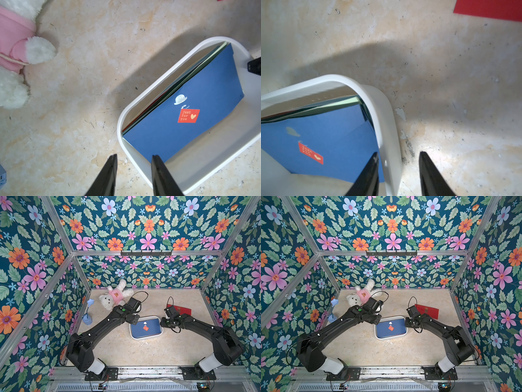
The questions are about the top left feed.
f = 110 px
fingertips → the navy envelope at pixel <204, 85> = 16.5 centimetres
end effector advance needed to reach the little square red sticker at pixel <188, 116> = 10.4 centimetres
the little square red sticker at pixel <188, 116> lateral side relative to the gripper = right
